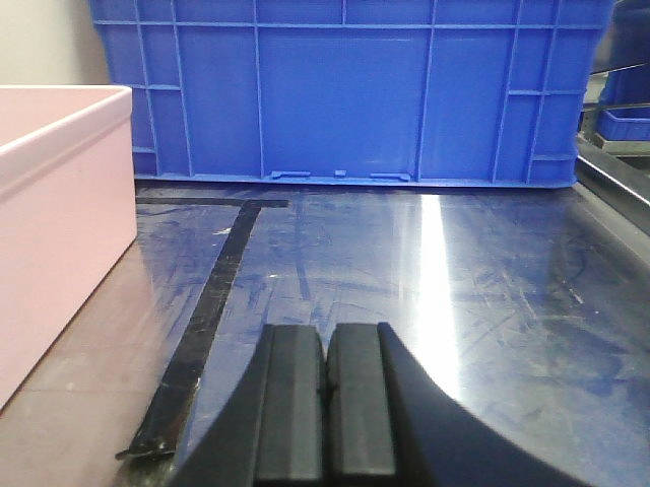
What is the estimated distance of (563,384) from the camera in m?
0.233

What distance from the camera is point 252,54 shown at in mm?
414

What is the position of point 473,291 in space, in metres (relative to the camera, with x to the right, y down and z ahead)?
(0.089, 0.039, 0.302)

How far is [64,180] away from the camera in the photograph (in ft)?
0.820

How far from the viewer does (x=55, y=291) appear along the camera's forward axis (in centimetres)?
25.2

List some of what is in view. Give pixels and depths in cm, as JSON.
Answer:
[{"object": "shelf", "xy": [456, 285], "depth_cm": 30.8}, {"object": "pink bin", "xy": [51, 203], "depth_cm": 23.9}]

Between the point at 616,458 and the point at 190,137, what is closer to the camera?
the point at 616,458

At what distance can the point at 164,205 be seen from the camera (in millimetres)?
415

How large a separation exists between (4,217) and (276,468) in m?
0.188

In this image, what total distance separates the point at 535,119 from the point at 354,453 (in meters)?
0.406

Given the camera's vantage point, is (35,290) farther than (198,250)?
No

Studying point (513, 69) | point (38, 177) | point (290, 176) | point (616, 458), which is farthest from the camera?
point (290, 176)

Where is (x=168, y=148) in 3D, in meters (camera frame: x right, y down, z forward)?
(-0.140, -0.069, 0.450)

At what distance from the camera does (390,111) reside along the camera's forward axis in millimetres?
427

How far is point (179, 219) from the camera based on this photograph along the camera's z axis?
0.390 metres

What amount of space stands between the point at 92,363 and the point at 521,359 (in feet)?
0.681

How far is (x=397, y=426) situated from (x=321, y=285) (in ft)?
0.749

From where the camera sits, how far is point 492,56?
1.324 feet
